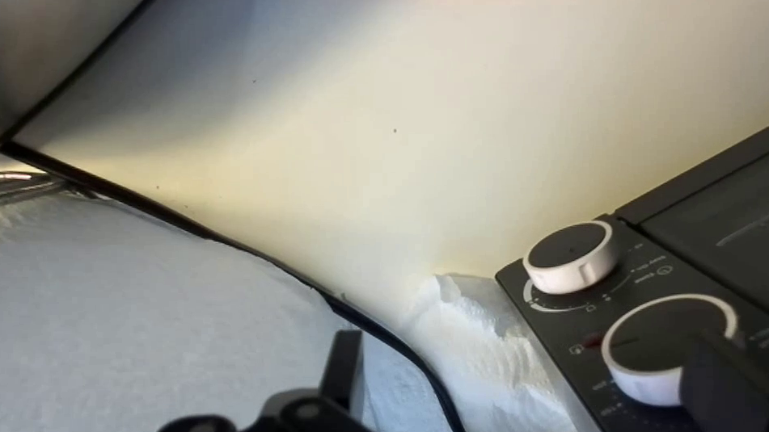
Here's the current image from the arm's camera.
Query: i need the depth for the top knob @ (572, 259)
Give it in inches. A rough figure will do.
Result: 10in
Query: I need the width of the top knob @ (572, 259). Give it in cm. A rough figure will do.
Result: 4cm
